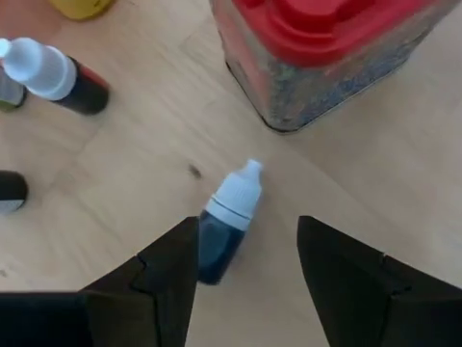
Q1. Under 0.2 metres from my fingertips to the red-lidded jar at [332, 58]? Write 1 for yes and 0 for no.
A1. 1

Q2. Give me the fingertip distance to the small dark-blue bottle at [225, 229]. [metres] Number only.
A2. 0.01

